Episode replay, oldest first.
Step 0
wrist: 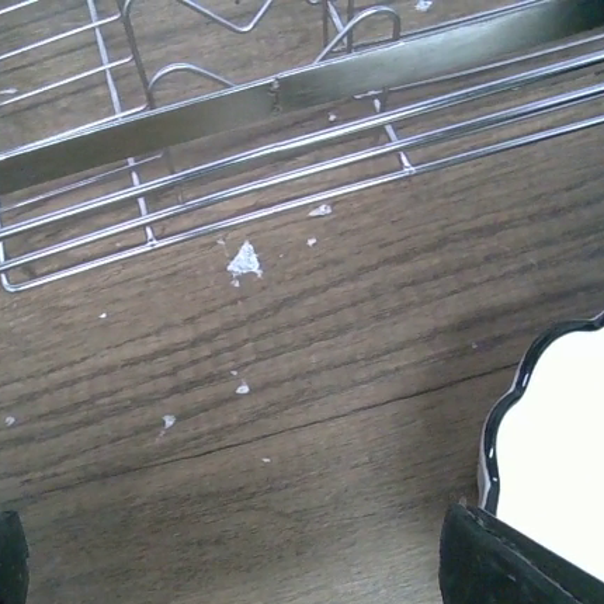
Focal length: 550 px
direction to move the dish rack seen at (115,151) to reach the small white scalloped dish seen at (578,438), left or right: right
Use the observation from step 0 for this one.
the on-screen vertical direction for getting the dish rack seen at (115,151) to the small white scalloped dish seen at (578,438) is down
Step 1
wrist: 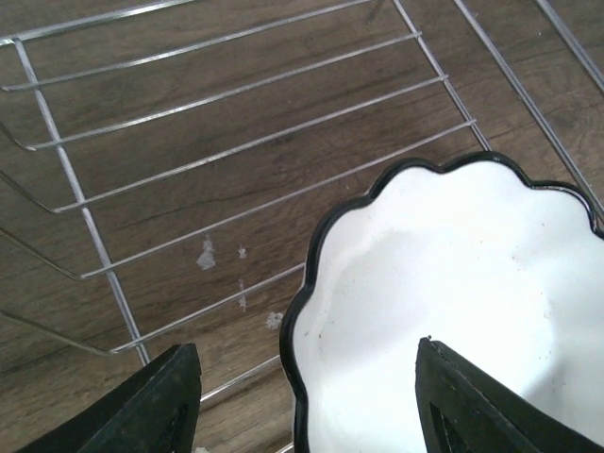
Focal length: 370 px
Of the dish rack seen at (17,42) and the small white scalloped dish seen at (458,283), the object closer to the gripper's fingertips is the small white scalloped dish.
